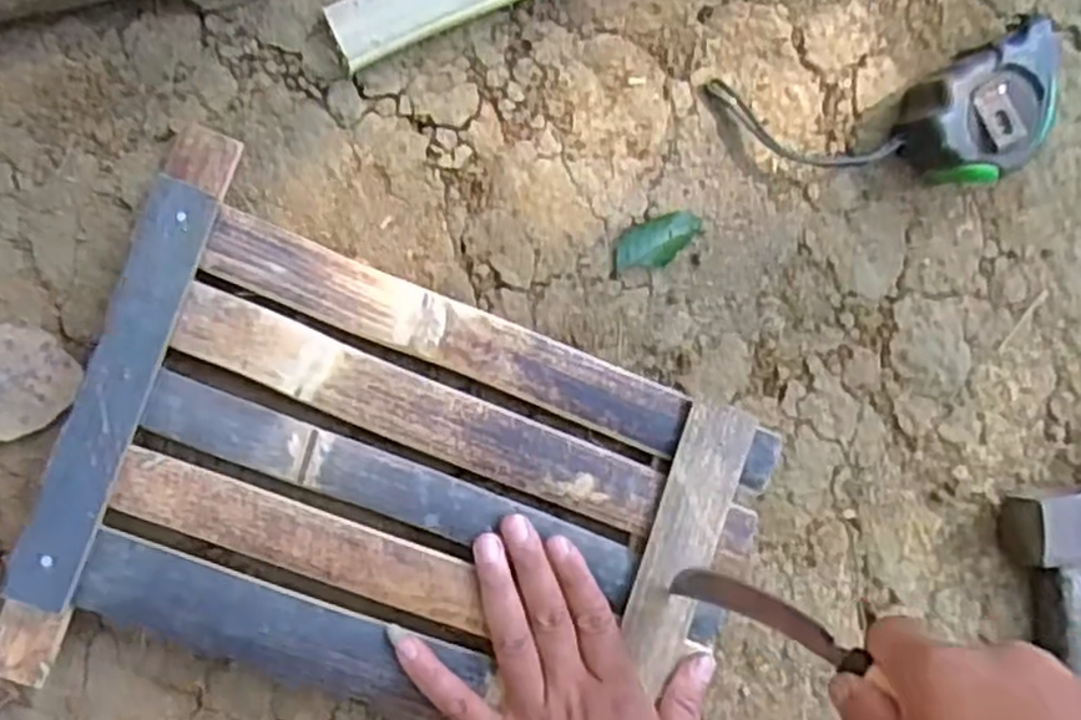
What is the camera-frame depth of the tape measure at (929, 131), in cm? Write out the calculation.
Opposite edges: (708, 95), (1055, 24)
Real size across the line of sight ≈ 18.9 cm
Size in the image = √((1055 − 708)² + (95 − 24)²) = 354 px
Focal length ≈ 900 px
Depth = focal length × real size / size in the image = 900 × 18.9 / 354 = 48.1 cm
